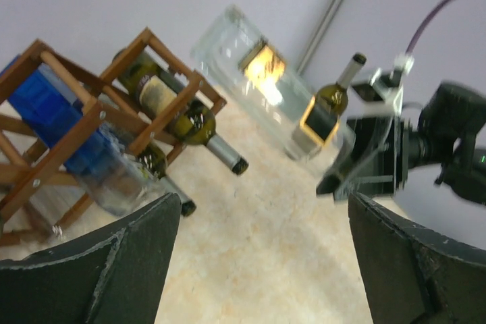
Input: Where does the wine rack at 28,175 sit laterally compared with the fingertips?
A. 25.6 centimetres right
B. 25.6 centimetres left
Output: B.
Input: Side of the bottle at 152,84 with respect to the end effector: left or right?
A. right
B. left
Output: B.
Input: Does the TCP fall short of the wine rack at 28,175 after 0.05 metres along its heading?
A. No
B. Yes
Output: B.
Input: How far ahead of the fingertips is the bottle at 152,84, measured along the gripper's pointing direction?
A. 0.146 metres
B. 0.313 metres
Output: B.
